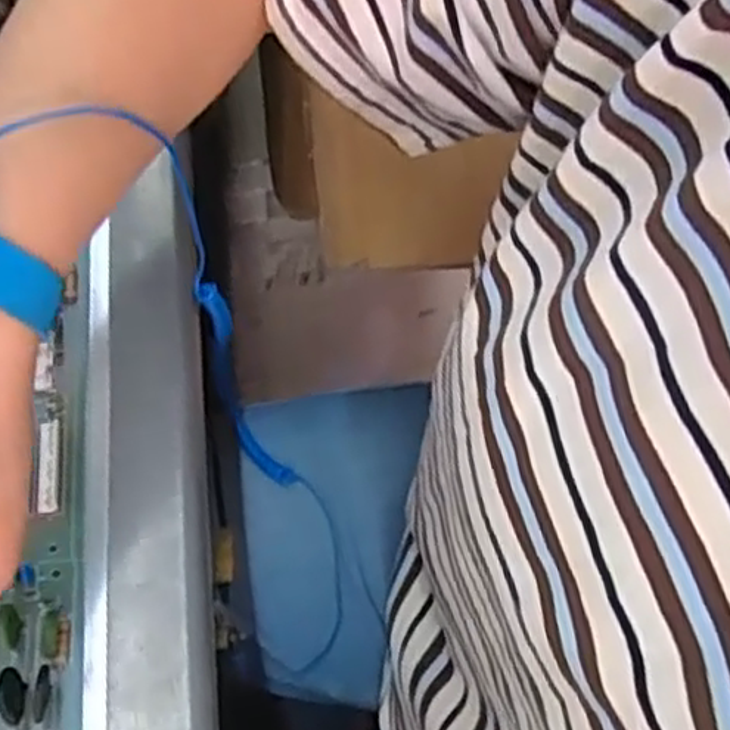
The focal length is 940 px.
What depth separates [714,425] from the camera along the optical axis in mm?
238

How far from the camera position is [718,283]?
0.238 metres

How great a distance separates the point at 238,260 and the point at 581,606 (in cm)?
64.0

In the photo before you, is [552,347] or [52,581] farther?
[52,581]

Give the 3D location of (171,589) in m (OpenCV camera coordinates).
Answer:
(-0.074, 0.086, 0.353)

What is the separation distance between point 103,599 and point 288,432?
22.5 centimetres

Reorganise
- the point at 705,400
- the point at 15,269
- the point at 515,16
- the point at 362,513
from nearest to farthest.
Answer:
the point at 705,400 → the point at 15,269 → the point at 515,16 → the point at 362,513

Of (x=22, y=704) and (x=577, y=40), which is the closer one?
(x=577, y=40)

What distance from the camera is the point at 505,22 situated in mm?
303

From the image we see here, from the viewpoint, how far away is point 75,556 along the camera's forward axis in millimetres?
368

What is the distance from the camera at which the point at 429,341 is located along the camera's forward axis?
3.398 feet

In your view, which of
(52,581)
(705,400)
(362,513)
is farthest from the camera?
(362,513)

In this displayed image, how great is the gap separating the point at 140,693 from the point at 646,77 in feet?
0.847

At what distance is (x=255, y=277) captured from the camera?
881mm

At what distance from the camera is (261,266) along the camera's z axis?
0.871m

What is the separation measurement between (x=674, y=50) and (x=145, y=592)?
0.823 feet

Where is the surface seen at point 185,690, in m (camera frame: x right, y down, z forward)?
(-0.065, 0.118, 0.332)

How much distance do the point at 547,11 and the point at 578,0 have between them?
2.4cm

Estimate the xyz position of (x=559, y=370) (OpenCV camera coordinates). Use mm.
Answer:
(54, 2, 274)

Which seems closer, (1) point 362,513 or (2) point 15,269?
(2) point 15,269

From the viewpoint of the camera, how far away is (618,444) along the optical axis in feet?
0.835

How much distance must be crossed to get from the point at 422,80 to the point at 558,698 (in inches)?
8.19

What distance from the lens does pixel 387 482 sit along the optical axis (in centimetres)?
54.8
